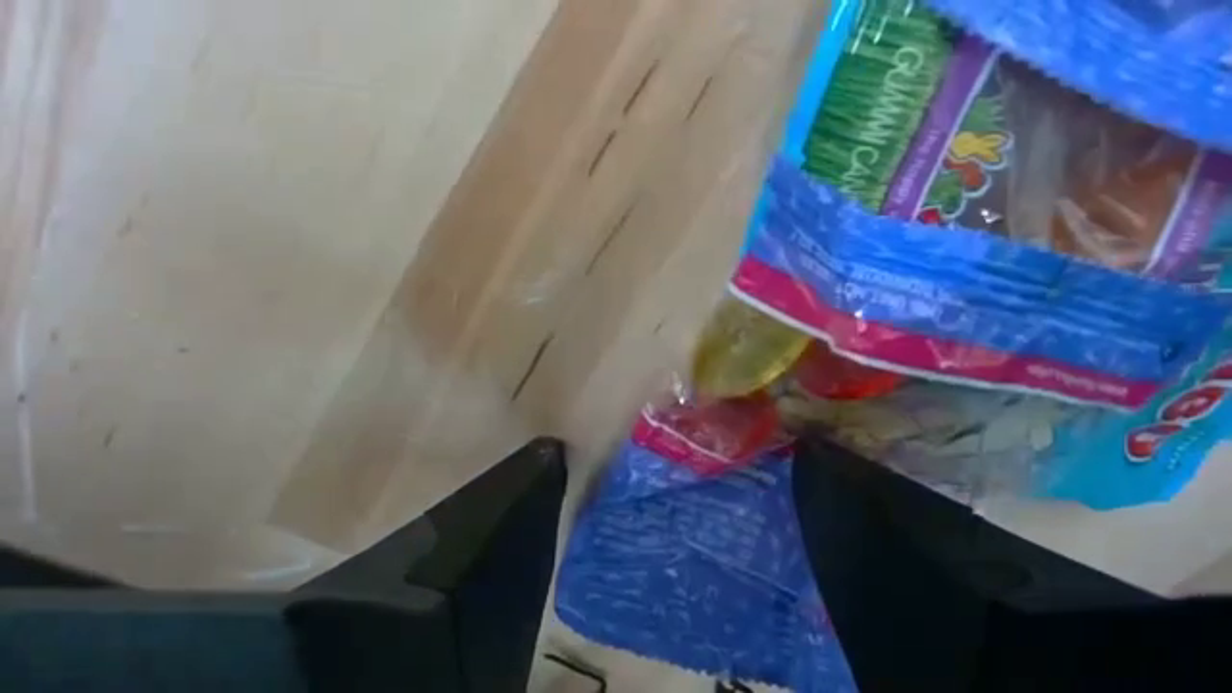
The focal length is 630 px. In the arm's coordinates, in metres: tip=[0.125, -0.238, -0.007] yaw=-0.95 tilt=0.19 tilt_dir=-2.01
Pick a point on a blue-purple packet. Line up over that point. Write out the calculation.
Blue-purple packet: pixel (678, 547)
Going straight down, the gripper lands at: (679, 461)
Gap right in the image ≈ 0.000 m
Gap up in the image ≈ -0.017 m
Image right, in the arm's axes = (cos(yaw), sin(yaw)) = (cos(-0.95), sin(-0.95)) = (0.582, -0.813)
Image up, in the arm's axes = (-sin(yaw), cos(yaw)) = (0.813, 0.582)
Move = gap right · image right + gap up · image up = 0.000 · (0.582, -0.813) + (-0.017) · (0.813, 0.582) = (-0.014, -0.010) m
New position = tip + move = (0.125, -0.238) + (-0.014, -0.010) = (0.111, -0.248) m
Distance to move = √((-0.014)² + (-0.010)²) = 0.017 m
Lined up before moving (within 0.02 m)? 0.017 < 0.02, so yes
